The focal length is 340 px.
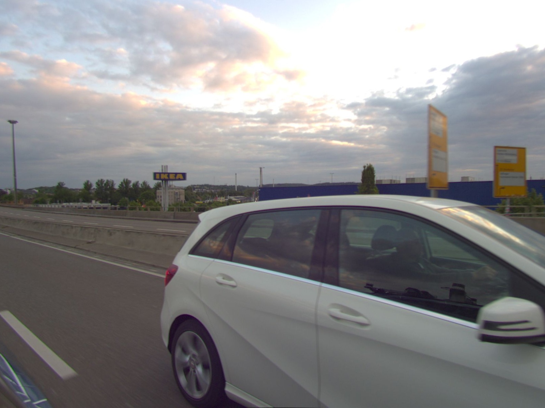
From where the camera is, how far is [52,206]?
53.9m

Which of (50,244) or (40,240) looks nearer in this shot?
(50,244)

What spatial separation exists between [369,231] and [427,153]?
522 inches

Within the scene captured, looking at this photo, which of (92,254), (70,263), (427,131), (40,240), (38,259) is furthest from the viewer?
(40,240)

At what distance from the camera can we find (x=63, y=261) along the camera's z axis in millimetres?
9799

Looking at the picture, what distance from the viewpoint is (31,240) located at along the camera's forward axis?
53.2 ft

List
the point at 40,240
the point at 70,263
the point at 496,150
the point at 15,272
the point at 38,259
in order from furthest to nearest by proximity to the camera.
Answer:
the point at 496,150 > the point at 40,240 > the point at 38,259 > the point at 70,263 > the point at 15,272

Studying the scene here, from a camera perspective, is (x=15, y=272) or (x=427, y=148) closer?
(x=15, y=272)

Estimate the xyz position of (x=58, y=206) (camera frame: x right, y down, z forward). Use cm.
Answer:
(-3216, 36, 5215)

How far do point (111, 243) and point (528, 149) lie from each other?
86.8 ft

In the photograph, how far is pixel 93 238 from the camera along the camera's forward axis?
1333 cm

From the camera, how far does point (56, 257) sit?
10.4m

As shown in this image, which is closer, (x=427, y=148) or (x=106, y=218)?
(x=427, y=148)

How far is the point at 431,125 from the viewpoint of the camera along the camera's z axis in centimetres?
1532

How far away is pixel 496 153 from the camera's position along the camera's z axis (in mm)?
22983

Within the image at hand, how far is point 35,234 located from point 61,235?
3.57 m

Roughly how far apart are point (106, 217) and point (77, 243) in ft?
82.7

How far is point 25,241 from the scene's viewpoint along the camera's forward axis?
1559 cm

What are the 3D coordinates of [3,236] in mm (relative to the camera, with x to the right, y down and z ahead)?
(-14584, 1741, 18943)

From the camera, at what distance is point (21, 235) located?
18682 mm

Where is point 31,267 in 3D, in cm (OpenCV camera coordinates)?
(-605, 154, 873)

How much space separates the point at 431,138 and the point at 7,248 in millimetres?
17981

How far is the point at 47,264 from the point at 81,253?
7.68ft
